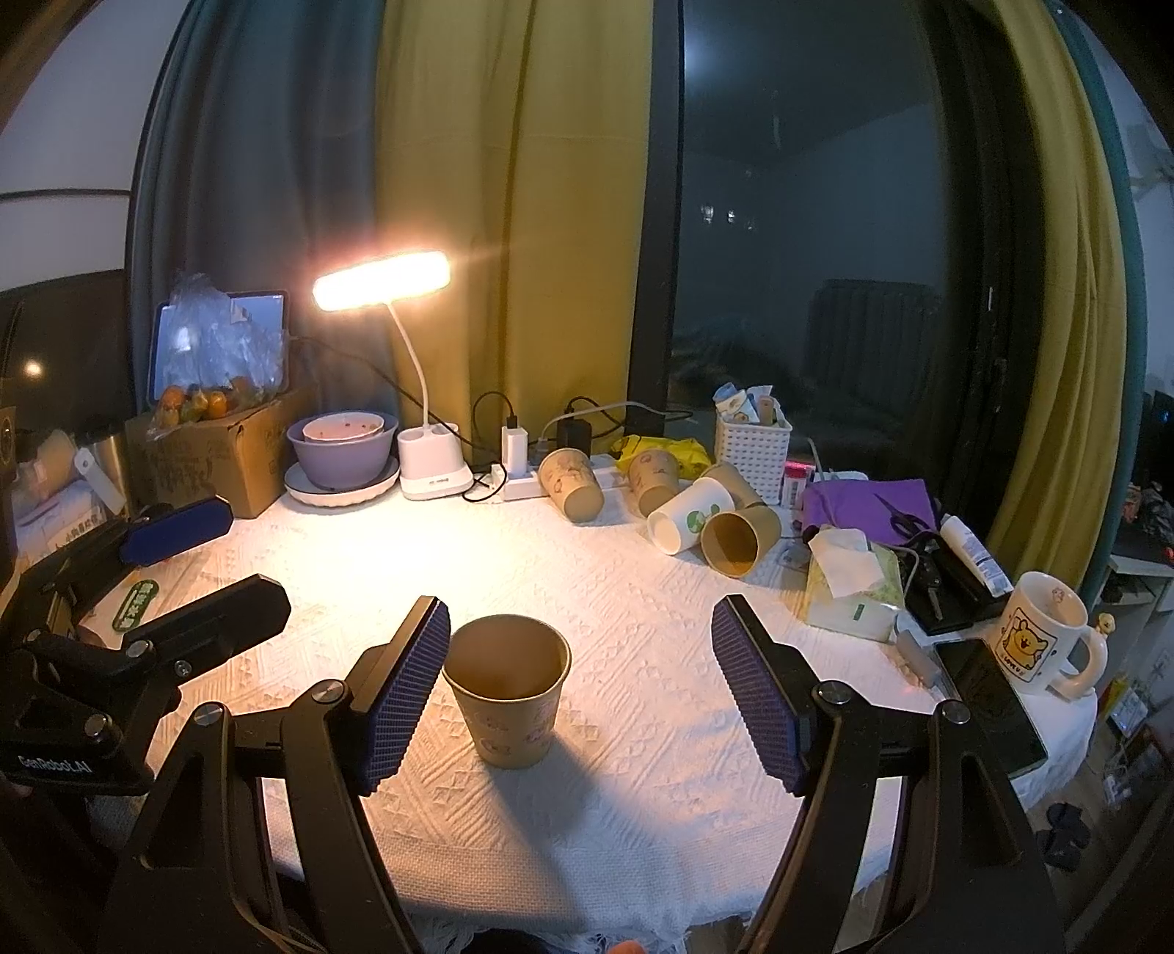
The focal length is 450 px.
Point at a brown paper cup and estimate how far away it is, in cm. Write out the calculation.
Location: (564, 475)
Edges: (554, 451), (589, 520)
Size in the image = sqrt((589 - 554)^2 + (520 - 451)^2) = 77 px
Actual size ≈ 10.2 cm
Distance from the camera = focal length * actual size / size in the image = 450 * 10.2 / 77 = 59.6 cm
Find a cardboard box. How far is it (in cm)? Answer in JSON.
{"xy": [238, 459], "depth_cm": 44.4}
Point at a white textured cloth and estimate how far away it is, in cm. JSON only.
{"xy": [650, 826], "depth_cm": 20.7}
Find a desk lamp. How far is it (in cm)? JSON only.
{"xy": [434, 468], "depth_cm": 62.3}
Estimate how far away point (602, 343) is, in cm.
61.4
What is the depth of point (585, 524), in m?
0.555
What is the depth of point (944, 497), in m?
0.827
